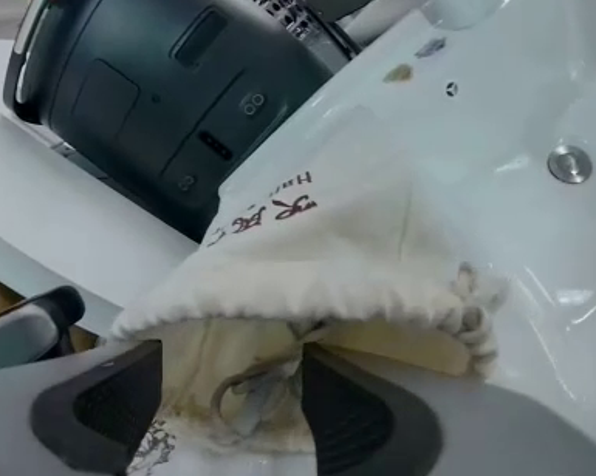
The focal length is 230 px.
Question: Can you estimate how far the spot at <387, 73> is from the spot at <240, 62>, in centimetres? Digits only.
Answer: 27.6

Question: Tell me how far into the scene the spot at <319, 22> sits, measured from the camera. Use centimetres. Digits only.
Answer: 55.8

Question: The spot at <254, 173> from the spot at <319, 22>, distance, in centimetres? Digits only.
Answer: 59.6

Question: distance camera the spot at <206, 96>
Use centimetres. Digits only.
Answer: 39.0

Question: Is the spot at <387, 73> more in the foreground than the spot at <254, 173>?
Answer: Yep.

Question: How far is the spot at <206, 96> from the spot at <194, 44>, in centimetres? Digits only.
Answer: 10.6

